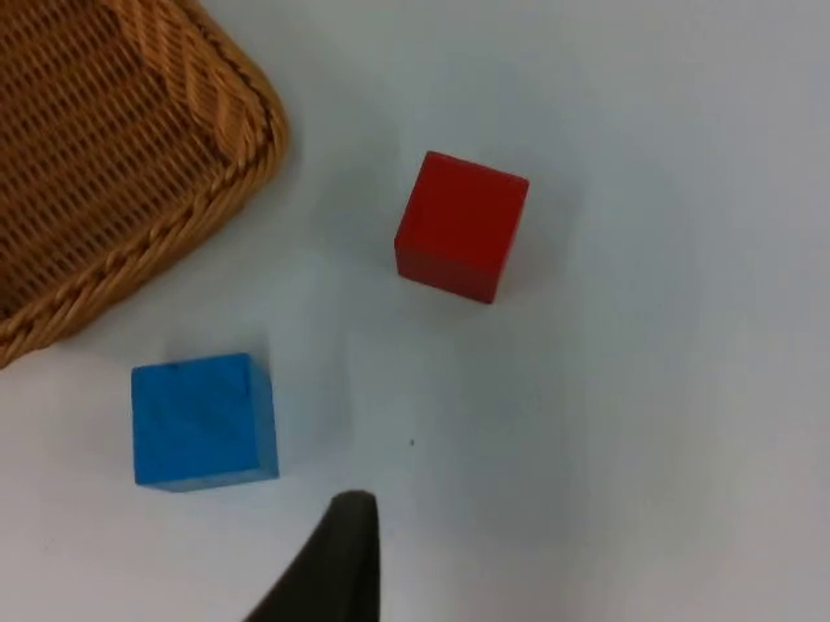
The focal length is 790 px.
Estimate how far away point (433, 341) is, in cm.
38.9
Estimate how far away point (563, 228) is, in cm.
40.5
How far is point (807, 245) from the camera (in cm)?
40.1
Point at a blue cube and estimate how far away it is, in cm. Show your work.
Position in the image: (202, 414)
Endpoints: (196, 360), (208, 487)
Apparent span = √((208 − 196)² + (487 − 360)²) = 128 px
Real span ≈ 5.5 cm
Distance = focal length × real span ÷ apparent span = 790 × 5.5 ÷ 128 = 33.9 cm
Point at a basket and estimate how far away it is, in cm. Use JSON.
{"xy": [143, 128], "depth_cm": 40.7}
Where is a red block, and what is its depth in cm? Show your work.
Position in the image: (459, 223)
Endpoints: (439, 287), (478, 164)
Apparent span = √((478 − 439)² + (287 − 164)²) = 129 px
Real span ≈ 6.1 cm
Distance = focal length × real span ÷ apparent span = 790 × 6.1 ÷ 129 = 37.4 cm
